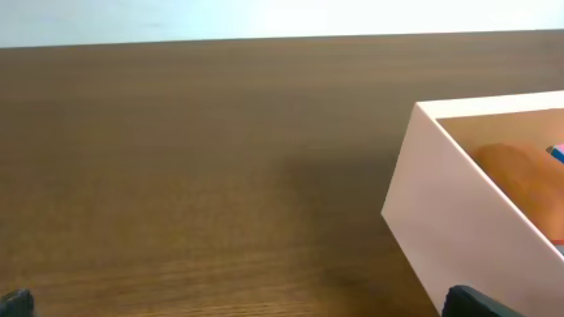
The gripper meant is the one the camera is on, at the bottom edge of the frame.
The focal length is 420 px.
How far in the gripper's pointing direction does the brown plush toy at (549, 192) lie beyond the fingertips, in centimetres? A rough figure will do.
13 centimetres or so.
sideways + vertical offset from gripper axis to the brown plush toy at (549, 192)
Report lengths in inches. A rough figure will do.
The in-plane displacement from the gripper axis to the brown plush toy at (549, 192) amounts to 7 inches right and 2 inches down.
